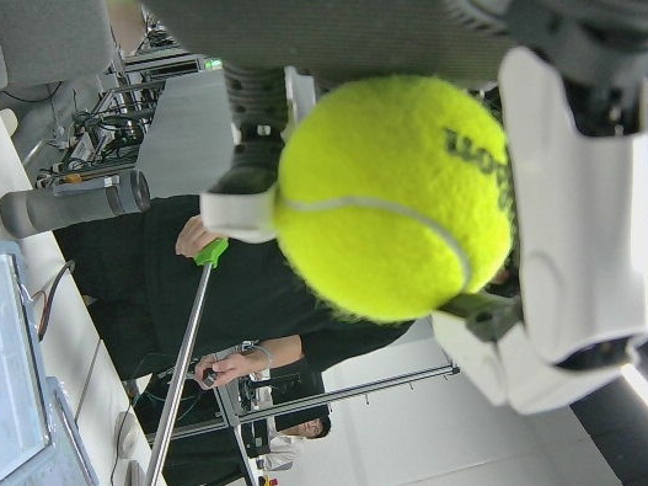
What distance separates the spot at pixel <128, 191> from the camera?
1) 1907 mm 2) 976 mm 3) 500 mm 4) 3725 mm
2
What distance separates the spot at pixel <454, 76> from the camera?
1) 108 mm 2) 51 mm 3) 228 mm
1
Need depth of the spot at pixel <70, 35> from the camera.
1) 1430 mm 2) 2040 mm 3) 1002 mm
1
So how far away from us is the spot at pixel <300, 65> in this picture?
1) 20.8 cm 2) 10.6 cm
2
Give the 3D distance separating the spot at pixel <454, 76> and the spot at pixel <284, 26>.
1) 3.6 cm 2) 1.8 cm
1
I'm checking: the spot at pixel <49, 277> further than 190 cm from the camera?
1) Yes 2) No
2
